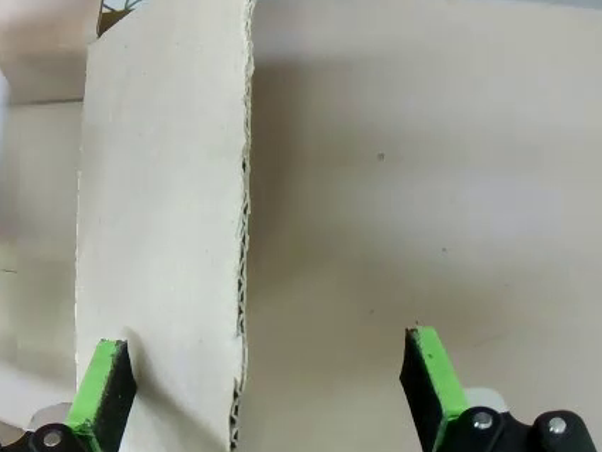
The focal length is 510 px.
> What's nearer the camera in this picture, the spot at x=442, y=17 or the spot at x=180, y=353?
spot at x=180, y=353
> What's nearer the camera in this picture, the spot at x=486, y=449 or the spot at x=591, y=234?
spot at x=486, y=449
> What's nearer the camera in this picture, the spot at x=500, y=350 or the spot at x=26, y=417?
spot at x=500, y=350
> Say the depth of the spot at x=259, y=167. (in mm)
295
